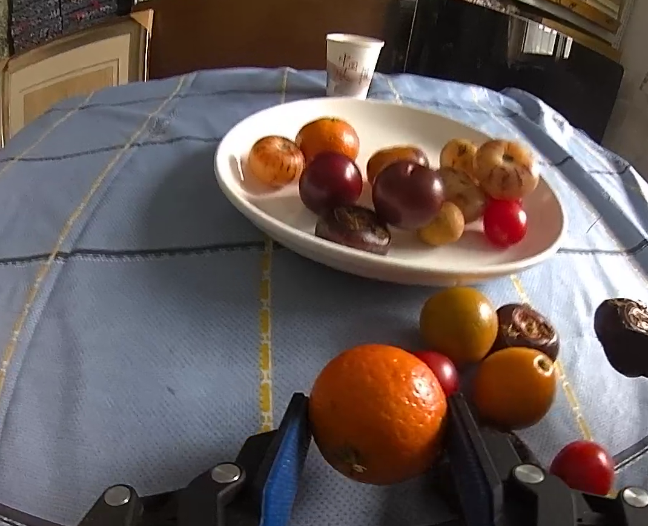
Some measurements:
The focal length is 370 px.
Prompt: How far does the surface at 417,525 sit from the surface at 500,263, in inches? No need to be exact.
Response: 6

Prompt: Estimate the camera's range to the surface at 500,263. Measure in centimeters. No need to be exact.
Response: 22

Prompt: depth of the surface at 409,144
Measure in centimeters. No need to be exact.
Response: 34

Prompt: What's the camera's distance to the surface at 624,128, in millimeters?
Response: 1189

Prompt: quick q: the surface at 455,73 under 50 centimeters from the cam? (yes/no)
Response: No.

